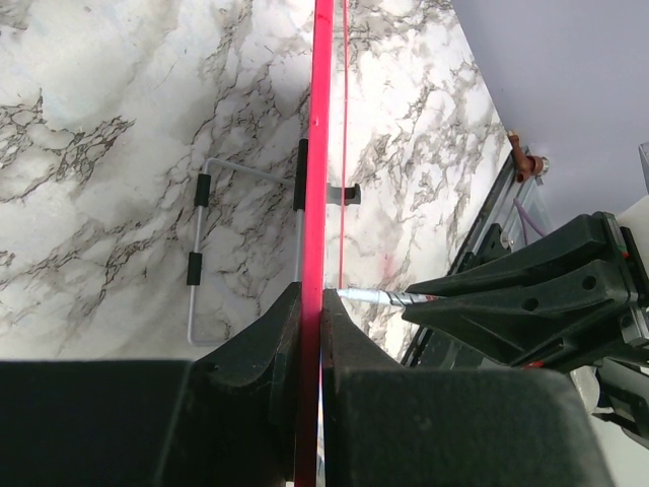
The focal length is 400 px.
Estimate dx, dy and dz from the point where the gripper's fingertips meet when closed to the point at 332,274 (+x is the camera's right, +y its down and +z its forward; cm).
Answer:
(1.2, 0.9, 27.0)

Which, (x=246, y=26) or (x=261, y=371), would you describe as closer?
(x=261, y=371)

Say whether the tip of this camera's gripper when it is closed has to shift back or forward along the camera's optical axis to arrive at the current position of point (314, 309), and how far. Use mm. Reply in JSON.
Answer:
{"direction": "back", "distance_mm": 32}

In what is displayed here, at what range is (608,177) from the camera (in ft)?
2.34

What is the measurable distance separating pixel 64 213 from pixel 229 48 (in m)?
0.20

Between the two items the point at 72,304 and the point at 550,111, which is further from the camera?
the point at 550,111

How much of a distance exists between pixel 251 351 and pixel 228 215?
272mm

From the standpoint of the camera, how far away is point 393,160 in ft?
1.64

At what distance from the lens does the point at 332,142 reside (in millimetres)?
433

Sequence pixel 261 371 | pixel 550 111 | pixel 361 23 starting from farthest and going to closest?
pixel 550 111 → pixel 361 23 → pixel 261 371

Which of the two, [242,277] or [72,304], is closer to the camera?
[72,304]

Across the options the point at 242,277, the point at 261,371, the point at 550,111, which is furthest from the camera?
the point at 550,111

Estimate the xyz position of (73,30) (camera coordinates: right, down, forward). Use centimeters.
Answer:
(-17.6, -15.1, 27.2)

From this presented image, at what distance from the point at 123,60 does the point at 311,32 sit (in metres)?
0.21

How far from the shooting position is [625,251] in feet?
0.69

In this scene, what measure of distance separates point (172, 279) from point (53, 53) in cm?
17.3

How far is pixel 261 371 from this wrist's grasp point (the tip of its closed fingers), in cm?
7.9

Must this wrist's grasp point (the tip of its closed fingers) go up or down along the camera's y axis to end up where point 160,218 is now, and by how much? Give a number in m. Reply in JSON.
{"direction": "up", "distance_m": 0.042}

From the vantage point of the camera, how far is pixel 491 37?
2.146 ft

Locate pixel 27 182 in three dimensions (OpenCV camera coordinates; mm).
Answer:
(-191, -42, 250)

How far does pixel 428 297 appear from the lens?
268 millimetres

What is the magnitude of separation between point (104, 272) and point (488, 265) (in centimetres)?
26.2

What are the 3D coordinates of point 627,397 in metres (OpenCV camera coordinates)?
(0.764, 0.379, 0.999)

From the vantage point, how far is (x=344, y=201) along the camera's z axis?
42.1 cm

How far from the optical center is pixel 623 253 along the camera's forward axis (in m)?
0.21

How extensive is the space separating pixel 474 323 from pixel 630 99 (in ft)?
1.95

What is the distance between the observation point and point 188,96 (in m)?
0.33
